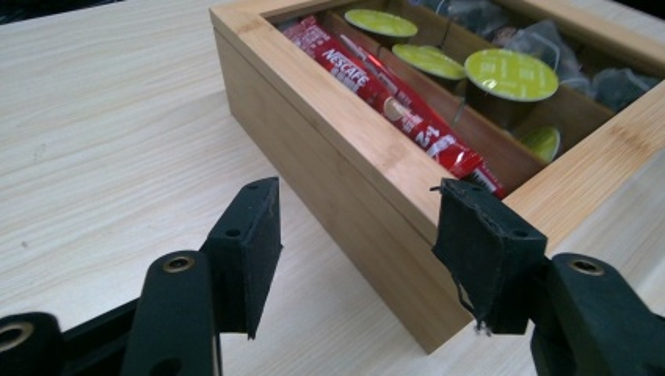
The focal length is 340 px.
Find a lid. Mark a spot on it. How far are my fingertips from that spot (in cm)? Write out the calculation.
Where the fingertips would meet: pixel (361, 210), depth ~ 11.4 cm
Lid: pixel (508, 74), depth ~ 19.8 cm
Forward = object depth - fingertip depth = 19.8 - 11.4 = 8.4 cm
Right of the fingertips ~ 9.3 cm
Down from the fingertips ~ -7.4 cm
Total distance = sqrt(forward**2 + right**2 + down**2) = sqrt(8.4**2 + 9.3**2 + (-7.4)**2) = 14.6 cm
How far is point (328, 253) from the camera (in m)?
0.21
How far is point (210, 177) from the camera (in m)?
0.24
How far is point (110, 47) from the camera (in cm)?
33.4
